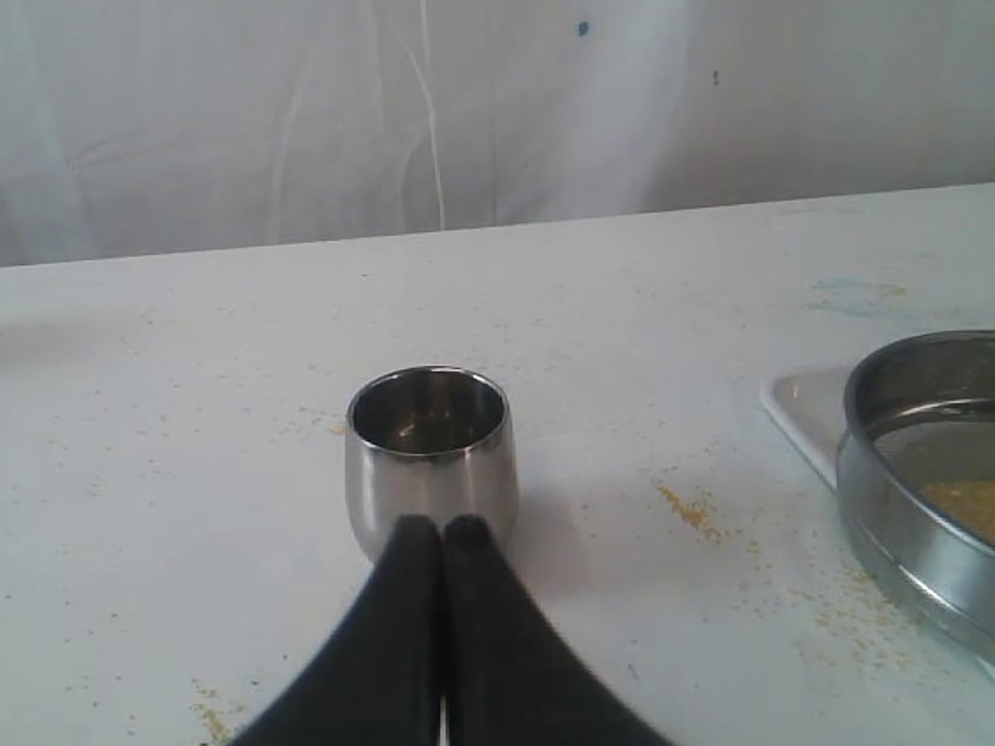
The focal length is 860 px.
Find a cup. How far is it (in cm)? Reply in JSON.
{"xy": [428, 431], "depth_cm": 38.7}
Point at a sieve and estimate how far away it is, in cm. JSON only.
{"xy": [918, 438], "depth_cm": 42.0}
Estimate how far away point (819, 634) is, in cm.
33.5
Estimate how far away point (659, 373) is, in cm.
51.0
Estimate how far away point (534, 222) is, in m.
0.73
